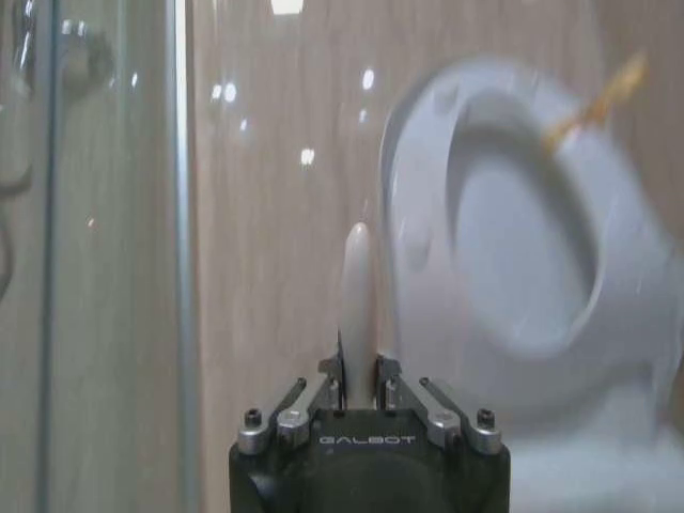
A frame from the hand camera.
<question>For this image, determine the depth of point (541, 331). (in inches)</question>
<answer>I'd say 20 inches.</answer>
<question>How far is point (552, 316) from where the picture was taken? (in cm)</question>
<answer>It's 50 centimetres away.</answer>
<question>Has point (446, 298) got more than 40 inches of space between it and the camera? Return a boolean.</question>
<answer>False</answer>
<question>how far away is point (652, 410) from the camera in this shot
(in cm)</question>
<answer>43 centimetres or so.</answer>
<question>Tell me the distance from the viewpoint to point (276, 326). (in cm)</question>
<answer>82 centimetres from the camera.</answer>
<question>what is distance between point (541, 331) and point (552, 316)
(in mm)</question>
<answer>Straight line: 26 millimetres.</answer>
